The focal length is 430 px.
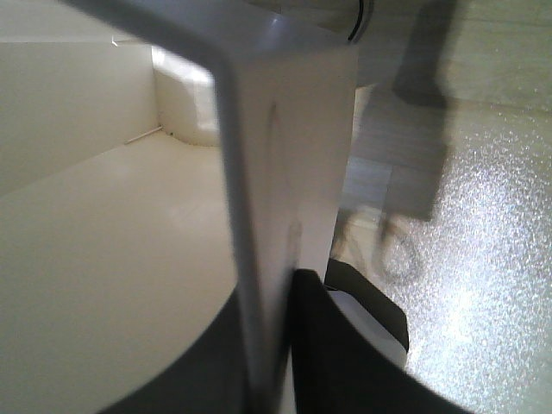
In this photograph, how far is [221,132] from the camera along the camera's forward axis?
2.99 inches

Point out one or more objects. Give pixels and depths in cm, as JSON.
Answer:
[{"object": "thin wall", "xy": [285, 172], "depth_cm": 11.1}]

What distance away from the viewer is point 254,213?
0.082 meters

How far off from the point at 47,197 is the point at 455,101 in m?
0.551

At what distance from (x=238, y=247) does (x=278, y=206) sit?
24mm

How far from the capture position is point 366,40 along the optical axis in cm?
66.9

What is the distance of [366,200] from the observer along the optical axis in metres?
0.717

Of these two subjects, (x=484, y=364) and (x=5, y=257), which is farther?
(x=484, y=364)

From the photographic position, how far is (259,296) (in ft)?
0.276

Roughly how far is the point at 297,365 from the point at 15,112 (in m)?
0.383

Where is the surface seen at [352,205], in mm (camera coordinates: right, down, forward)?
(127, 22, 729)

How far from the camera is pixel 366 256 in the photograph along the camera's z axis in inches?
28.58

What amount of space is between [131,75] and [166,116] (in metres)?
0.094

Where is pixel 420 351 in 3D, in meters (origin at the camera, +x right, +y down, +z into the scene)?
(0.229, 0.254, 0.692)

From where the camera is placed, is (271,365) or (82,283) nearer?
(271,365)

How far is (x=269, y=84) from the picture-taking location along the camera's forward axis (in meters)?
0.090

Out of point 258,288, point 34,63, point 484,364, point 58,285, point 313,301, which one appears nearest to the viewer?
point 258,288

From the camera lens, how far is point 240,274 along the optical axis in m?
0.084
